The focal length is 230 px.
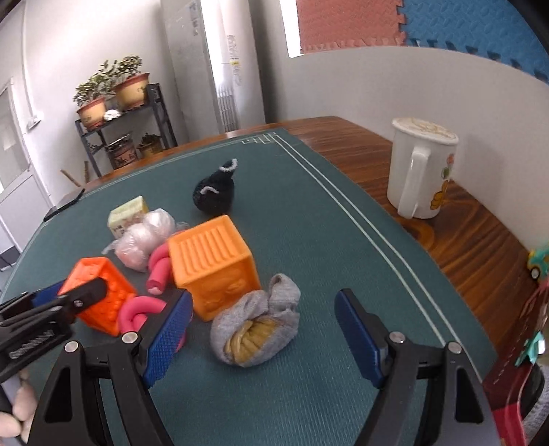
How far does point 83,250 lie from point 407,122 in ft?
1.581

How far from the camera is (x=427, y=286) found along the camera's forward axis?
0.510ft

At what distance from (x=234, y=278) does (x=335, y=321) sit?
80 mm

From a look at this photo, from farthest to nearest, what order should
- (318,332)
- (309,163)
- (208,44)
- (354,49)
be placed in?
(208,44)
(354,49)
(309,163)
(318,332)

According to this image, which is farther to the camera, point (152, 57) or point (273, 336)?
point (152, 57)

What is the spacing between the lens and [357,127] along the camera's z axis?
20.61 inches

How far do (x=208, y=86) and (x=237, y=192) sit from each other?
0.985 meters

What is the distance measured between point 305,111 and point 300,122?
34.6 cm

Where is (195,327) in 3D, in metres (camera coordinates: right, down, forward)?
(-0.062, 0.082, 0.156)

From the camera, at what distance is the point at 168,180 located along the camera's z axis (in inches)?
15.34

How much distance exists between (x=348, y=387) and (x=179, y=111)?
5.669ft

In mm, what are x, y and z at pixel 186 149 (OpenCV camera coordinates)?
(-229, -196, 535)

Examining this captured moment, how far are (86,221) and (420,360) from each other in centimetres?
50.6

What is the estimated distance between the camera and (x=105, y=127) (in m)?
1.212

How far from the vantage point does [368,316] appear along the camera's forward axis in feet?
0.275

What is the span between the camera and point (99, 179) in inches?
20.77

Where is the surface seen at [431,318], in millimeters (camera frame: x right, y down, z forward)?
(125, 72, 133)

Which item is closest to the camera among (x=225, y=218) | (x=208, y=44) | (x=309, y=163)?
(x=225, y=218)

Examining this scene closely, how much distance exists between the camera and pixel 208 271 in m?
0.133

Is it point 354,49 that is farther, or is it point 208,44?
point 208,44

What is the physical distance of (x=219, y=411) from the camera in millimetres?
103

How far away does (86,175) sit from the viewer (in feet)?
4.558

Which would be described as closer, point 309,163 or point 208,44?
point 309,163
